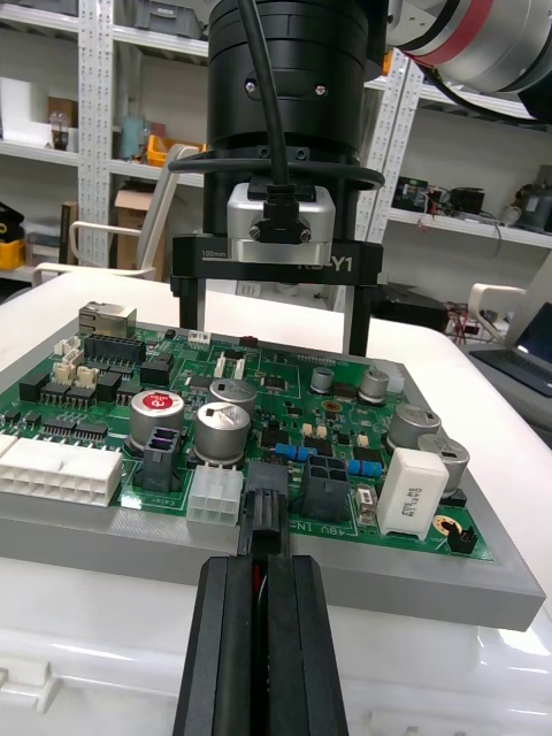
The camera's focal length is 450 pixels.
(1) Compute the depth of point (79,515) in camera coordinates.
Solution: 12.6 cm
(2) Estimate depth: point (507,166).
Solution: 269.0 cm
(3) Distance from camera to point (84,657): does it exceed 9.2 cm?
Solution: yes
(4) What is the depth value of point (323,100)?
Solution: 23.5 cm
